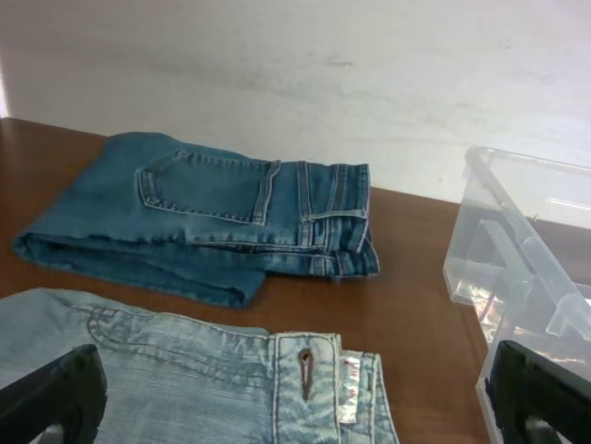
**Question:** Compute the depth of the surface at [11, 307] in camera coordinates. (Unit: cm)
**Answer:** 27.5 centimetres.

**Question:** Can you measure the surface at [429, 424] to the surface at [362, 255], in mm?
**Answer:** 152 millimetres.

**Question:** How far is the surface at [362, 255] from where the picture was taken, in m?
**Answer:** 0.377 metres.

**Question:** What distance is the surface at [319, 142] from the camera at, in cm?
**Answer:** 60.1 centimetres.

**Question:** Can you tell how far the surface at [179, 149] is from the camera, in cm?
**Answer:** 50.0 centimetres.

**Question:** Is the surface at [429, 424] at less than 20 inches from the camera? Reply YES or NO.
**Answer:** YES.

